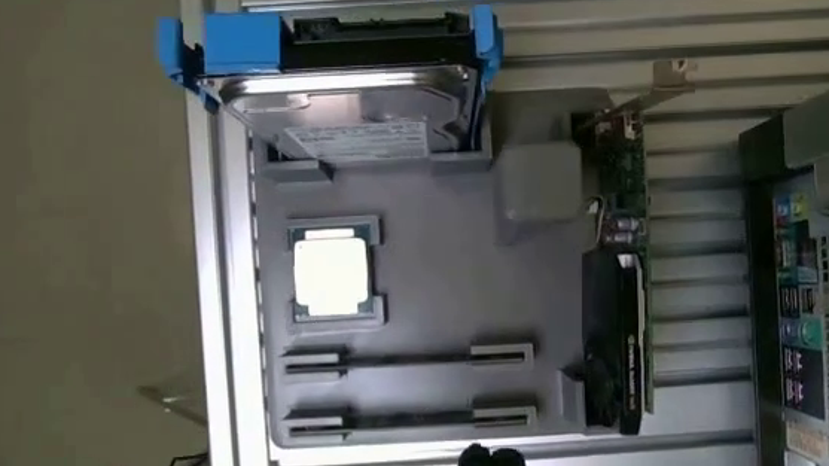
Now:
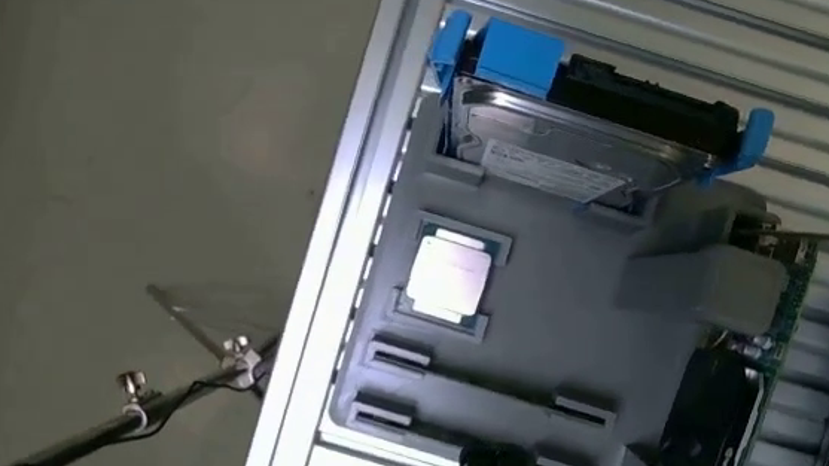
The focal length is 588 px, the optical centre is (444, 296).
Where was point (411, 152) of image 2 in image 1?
[259, 170]
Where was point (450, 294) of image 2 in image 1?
[339, 288]
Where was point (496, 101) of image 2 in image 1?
[247, 91]
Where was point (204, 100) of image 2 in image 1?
[129, 197]
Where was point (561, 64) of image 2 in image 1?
[287, 34]
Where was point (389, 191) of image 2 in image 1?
[253, 213]
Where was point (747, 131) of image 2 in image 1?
[475, 30]
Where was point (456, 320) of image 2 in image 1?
[354, 311]
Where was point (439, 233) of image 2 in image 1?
[308, 235]
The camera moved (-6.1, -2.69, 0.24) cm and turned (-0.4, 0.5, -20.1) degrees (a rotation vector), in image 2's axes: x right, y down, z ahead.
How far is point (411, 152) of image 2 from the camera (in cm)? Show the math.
Same point in image 1: (259, 170)
Lens distortion: small
With the camera's turn undone = (259, 170) rotated by (0.4, -0.5, 20.1) degrees = (309, 108)
Disparity in x = 309 - 411 = -102 px
Pixels from centre = 309 - 444 = -135 px
Depth = (focal length · move right - pixels from centre · move ahead) / disparity = (588 · (-6.1) - (-135) · 0.24) / (-102) = (-3586.8 - (-32.4)) / (-102) = -3554.4 / (-102) = 34.8 cm
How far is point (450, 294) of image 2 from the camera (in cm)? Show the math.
Same point in image 1: (339, 288)
Lens distortion: small
With the camera's turn undone = (339, 288) rotated by (0.4, -0.5, 20.1) degrees = (344, 247)
Disparity in x = 344 - 450 = -106 px
Pixels from centre = 344 - 444 = -100 px
Depth = (focal length · move right - pixels from centre · move ahead) / disparity = (588 · (-6.1) - (-100) · 0.24) / (-106) = (-3586.8 - (-24)) / (-106) = -3562.8 / (-106) = 33.6 cm
